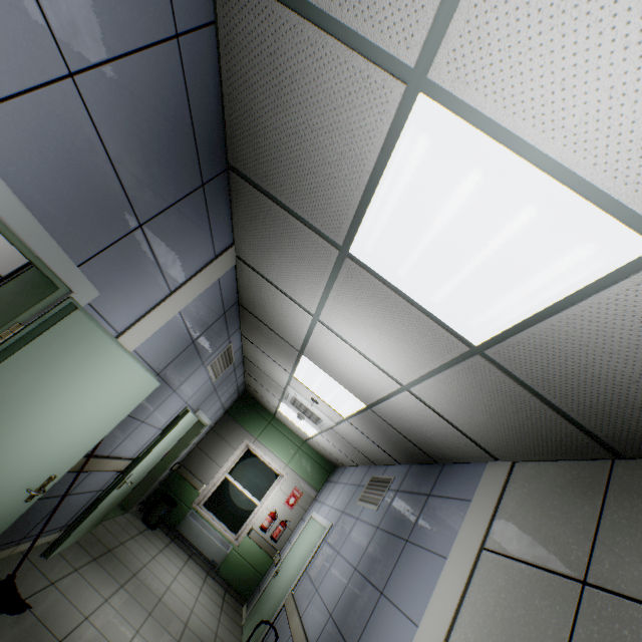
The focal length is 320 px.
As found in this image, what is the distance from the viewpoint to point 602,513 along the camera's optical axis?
1723 mm

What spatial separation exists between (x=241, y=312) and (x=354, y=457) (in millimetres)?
3649

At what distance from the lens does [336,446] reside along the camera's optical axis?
6.29 metres

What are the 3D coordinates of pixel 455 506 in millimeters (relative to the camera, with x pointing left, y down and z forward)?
(-1194, 1637, 2840)

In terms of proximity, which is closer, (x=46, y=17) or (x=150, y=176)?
(x=46, y=17)

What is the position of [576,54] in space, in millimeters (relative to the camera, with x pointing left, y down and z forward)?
(-689, -718, 866)

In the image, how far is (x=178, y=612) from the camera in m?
4.60

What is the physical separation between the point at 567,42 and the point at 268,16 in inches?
42.8

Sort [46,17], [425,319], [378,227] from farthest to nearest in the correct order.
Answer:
[425,319], [378,227], [46,17]

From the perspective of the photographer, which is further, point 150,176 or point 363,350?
point 363,350

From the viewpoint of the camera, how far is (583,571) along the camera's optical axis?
5.29 ft

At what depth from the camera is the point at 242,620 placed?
5.98m

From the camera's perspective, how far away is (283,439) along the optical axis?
26.5 feet

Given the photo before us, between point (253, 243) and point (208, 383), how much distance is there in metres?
3.26

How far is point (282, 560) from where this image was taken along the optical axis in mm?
6387

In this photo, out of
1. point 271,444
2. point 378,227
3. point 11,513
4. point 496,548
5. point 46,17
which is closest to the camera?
point 46,17

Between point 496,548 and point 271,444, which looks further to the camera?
point 271,444

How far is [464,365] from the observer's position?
208 centimetres

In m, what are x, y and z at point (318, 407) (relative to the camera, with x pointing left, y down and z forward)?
(0.04, 1.37, 5.06)

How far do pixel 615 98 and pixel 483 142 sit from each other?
0.35 metres

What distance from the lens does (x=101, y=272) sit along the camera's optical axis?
6.16 ft

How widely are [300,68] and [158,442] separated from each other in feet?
14.2

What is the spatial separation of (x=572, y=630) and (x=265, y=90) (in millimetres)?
2920
